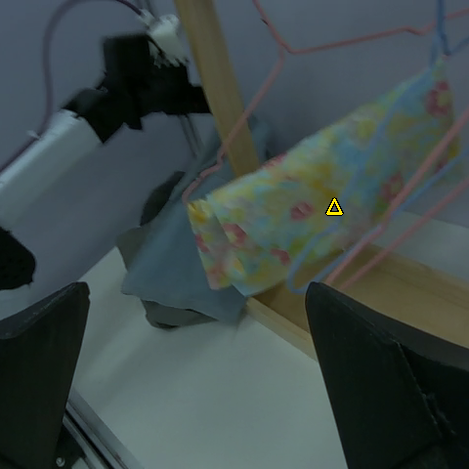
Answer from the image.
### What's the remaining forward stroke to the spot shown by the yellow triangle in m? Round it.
Something like 0.28 metres.

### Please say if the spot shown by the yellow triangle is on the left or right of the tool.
It's right for the spot shown by the yellow triangle.

